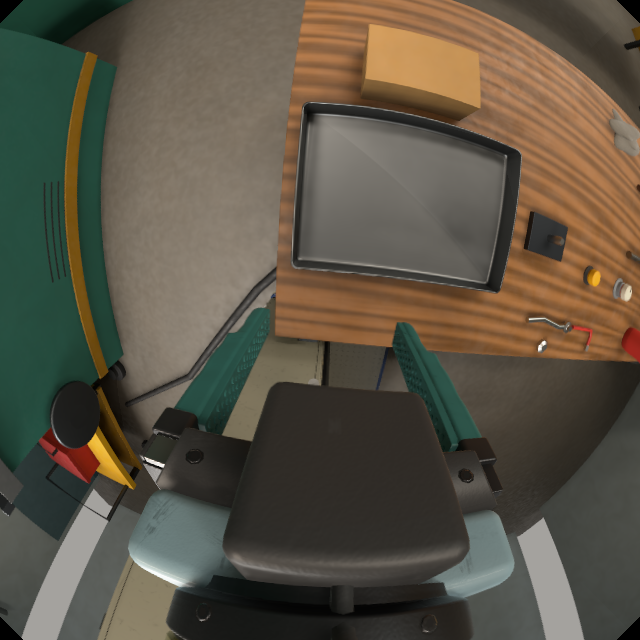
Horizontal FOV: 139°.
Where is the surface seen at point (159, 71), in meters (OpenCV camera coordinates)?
(-0.923, -1.429, 0.814)

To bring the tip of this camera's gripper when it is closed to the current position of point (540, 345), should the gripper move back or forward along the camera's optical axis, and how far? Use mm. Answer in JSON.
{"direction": "forward", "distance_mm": 366}

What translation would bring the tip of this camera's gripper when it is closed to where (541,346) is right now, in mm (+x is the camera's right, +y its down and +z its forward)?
(592, 67, 365)

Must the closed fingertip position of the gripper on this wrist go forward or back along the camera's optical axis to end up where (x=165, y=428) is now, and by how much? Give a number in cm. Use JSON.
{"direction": "back", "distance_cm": 10.3}

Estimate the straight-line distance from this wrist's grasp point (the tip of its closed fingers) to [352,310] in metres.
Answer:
0.376

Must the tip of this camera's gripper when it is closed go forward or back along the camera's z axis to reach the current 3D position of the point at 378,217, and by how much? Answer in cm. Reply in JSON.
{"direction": "forward", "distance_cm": 28.6}

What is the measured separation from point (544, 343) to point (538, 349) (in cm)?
2.4

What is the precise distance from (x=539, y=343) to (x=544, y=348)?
24 millimetres

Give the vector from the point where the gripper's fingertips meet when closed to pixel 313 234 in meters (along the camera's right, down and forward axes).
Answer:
(-0.020, -0.164, 0.306)

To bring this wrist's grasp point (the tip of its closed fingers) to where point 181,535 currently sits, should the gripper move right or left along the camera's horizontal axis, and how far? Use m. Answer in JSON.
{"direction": "left", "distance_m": 0.034}

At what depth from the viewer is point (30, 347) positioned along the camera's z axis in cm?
75.2

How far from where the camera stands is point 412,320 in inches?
21.30

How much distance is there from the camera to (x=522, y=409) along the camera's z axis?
1.654 m

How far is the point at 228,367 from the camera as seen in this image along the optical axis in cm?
10.4

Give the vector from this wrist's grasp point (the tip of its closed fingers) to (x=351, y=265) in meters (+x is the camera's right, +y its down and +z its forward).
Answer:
(0.052, -0.108, 0.324)

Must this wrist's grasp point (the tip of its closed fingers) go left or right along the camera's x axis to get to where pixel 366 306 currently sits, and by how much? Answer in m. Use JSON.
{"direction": "right", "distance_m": 0.087}

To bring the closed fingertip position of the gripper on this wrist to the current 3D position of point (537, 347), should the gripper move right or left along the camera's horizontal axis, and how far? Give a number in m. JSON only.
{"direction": "right", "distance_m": 0.587}

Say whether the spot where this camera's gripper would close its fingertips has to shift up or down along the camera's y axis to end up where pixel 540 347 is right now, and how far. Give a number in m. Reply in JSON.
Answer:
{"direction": "down", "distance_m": 0.070}

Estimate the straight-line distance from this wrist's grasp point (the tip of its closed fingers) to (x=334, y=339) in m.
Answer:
0.403
